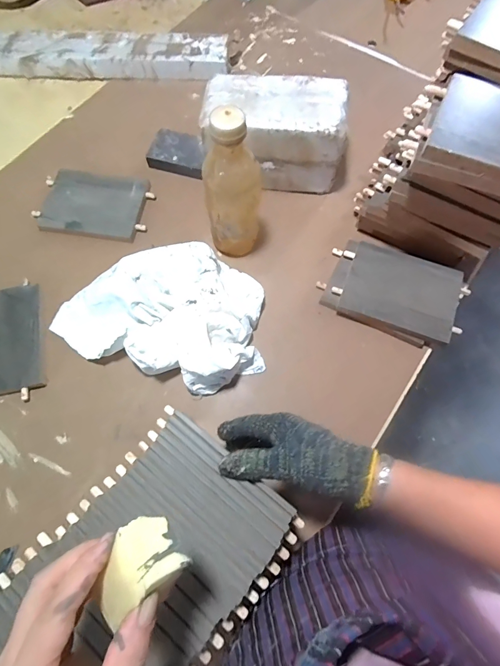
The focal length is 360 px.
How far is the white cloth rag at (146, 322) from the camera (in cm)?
50.0
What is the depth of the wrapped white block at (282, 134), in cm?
55.5
